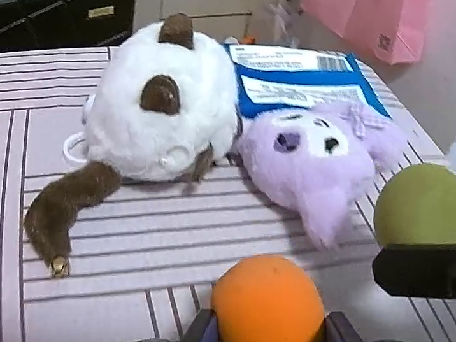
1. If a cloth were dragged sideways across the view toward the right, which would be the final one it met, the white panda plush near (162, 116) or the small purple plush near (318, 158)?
the small purple plush
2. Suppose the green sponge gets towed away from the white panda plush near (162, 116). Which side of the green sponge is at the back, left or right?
left
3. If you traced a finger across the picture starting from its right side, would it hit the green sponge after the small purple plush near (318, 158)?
no
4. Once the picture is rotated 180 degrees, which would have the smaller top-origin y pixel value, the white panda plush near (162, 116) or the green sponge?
the green sponge
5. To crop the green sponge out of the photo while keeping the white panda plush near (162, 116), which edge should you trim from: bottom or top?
bottom
